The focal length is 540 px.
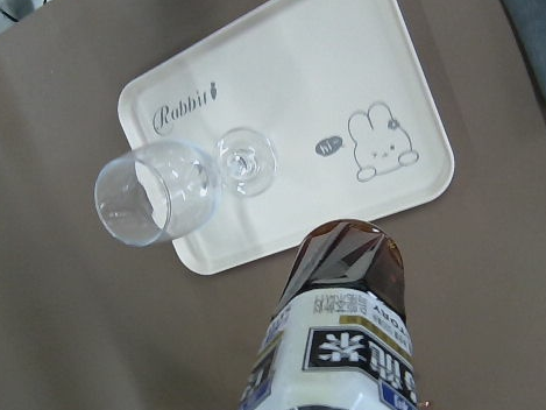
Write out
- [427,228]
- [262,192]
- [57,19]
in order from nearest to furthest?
[427,228] → [262,192] → [57,19]

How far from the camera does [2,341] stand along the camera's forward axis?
0.754 m

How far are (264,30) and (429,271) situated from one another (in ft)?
0.916

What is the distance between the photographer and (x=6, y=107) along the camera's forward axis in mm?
657

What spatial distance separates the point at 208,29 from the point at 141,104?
0.111 m

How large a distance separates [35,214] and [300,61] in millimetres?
394

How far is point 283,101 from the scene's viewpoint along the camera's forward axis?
53.1 centimetres

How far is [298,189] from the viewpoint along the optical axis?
545 mm

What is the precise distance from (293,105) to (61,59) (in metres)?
0.282

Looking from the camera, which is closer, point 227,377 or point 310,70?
point 310,70

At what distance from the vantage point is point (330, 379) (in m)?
0.180

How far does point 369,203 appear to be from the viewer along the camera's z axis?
1.709 ft

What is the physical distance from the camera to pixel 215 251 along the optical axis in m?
0.594

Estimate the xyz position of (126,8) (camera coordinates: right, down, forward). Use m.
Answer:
(-0.153, -0.205, 0.571)

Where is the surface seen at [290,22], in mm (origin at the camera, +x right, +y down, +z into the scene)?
(16, -170, 512)

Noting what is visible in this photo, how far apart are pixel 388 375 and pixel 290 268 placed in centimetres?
38.1

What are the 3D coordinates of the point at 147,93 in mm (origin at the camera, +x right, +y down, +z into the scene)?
(-135, -119, 583)

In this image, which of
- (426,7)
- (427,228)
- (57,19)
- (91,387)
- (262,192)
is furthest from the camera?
(91,387)

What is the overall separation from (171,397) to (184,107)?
1.181 feet

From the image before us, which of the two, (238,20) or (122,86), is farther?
(122,86)

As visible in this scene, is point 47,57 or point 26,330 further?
point 26,330

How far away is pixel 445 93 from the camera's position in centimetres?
47.8

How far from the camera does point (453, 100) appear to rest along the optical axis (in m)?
0.477
